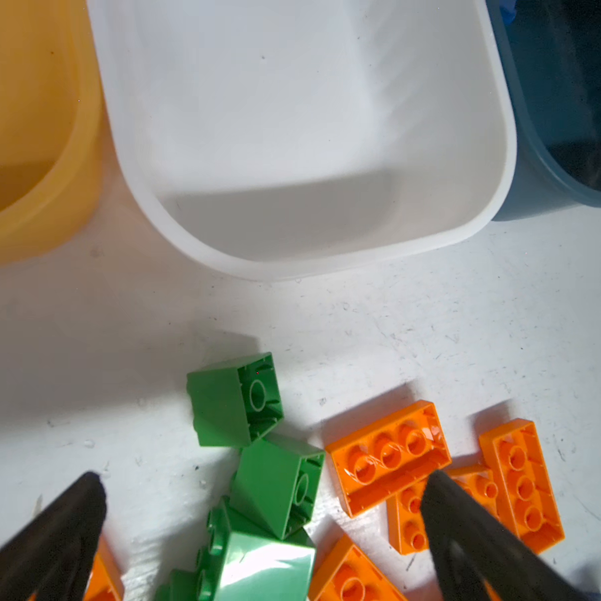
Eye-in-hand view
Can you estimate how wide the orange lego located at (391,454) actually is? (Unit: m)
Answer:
about 0.037 m
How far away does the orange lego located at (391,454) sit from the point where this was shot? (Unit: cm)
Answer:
about 18.1 cm
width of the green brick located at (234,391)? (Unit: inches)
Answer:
about 1.6 in
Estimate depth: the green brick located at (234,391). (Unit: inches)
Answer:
about 5.5 in
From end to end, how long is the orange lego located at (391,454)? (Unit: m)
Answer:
about 0.065 m
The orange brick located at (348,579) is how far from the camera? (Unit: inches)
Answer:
about 6.4 in
